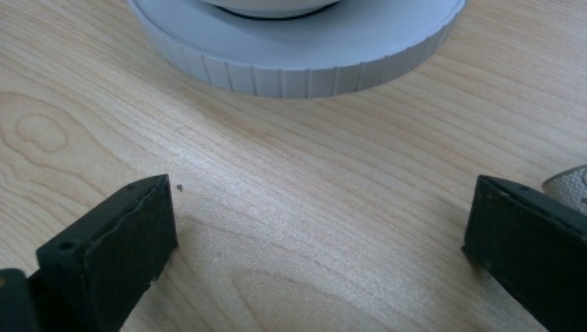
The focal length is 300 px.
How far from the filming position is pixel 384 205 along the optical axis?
100 mm

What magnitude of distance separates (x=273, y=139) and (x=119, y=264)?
0.07 m

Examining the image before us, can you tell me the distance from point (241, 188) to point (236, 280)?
3.0 centimetres

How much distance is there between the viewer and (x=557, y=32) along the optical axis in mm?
138

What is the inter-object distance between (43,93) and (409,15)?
0.15m

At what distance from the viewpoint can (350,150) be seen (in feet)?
0.36

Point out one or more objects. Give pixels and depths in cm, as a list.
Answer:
- counter [312,194]: 10.2 cm

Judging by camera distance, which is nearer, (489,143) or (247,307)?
(247,307)

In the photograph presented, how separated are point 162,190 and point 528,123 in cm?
13.1

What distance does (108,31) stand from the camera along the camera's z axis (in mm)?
140

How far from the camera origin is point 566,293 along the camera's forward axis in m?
0.06

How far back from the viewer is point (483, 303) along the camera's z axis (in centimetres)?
8.6

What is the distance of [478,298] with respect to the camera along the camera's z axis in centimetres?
8.7

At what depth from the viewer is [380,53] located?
0.370 ft

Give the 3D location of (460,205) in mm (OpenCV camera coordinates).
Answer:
(56, 13, 100)

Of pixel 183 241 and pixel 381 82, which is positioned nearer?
pixel 183 241

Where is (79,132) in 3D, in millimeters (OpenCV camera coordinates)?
(-82, -13, 115)

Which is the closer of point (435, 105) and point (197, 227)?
point (197, 227)
